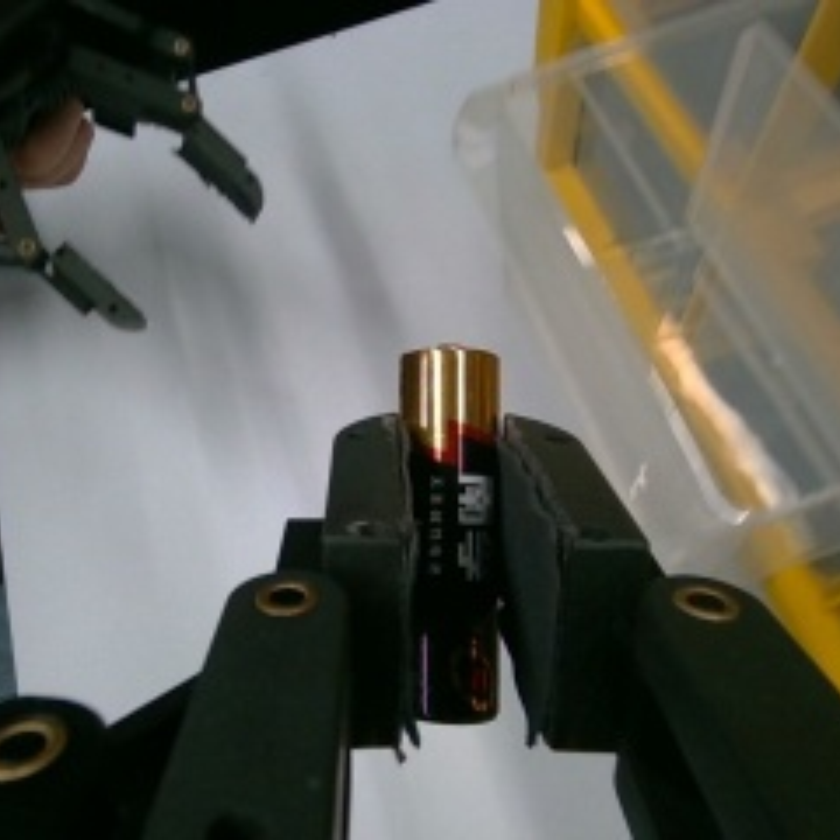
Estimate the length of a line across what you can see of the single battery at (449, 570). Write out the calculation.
True span ≈ 4.8 cm
Edge pixels: (449, 348), (449, 722)
Span in the image = 722 - 348 = 374 px
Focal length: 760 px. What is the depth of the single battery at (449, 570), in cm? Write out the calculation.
Depth = focal length · true span / span in the image = 760 · 4.8 / 374 = 9.8 cm
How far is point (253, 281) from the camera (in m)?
0.41
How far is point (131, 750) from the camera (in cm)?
6.0
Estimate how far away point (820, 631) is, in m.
0.27
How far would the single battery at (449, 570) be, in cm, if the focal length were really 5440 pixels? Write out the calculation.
Depth = focal length · true span / span in the image = 5440 · 4.8 / 374 = 69.8 cm
